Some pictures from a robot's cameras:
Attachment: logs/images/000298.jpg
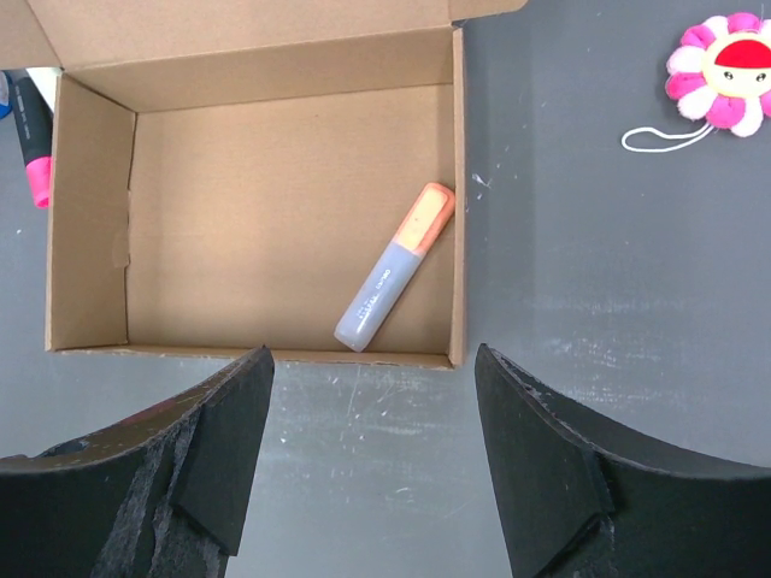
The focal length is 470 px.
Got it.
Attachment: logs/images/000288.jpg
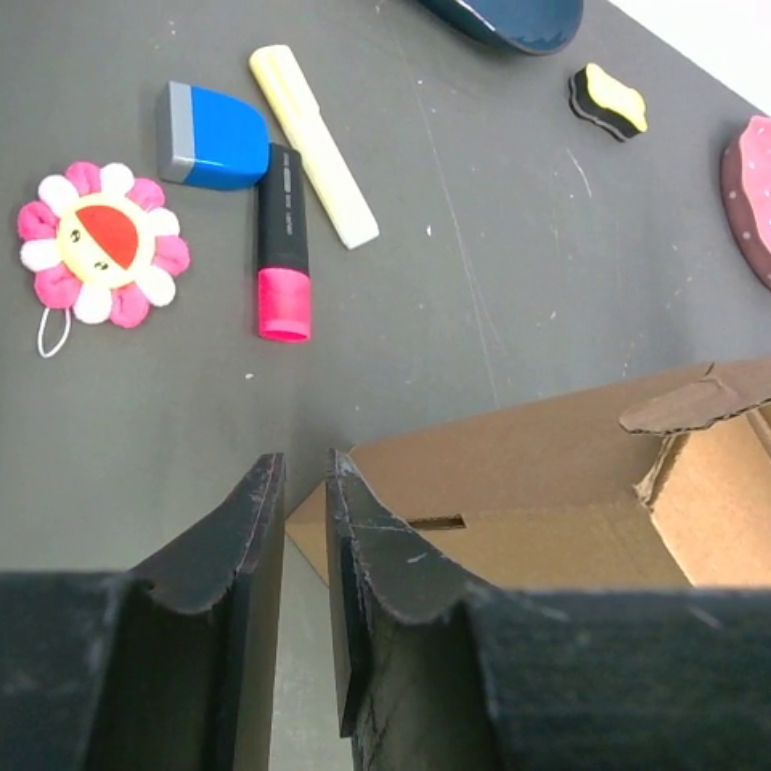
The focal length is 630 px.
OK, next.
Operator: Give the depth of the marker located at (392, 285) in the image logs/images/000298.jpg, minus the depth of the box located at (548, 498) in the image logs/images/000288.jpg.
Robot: 4.9 inches.
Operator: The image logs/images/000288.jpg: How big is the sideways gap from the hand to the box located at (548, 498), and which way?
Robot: 2.6 inches to the right.
